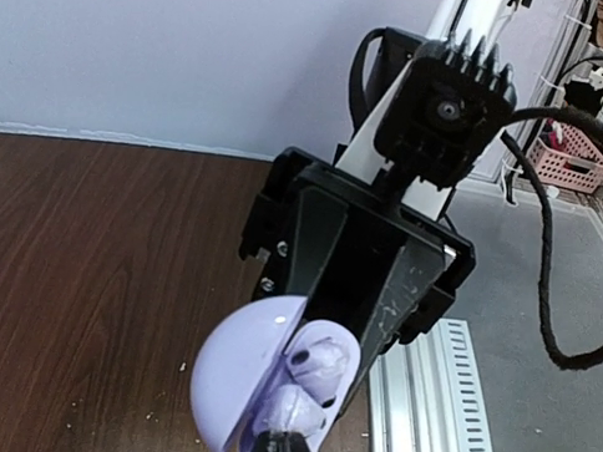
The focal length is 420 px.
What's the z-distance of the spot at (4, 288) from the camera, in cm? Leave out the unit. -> 39.2
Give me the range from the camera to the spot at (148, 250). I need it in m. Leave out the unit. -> 0.475
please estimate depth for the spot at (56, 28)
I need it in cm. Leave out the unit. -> 55.2
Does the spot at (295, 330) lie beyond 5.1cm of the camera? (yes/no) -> Yes.
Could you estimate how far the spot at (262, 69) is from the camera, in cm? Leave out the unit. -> 61.2
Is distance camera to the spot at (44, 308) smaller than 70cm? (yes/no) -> Yes.
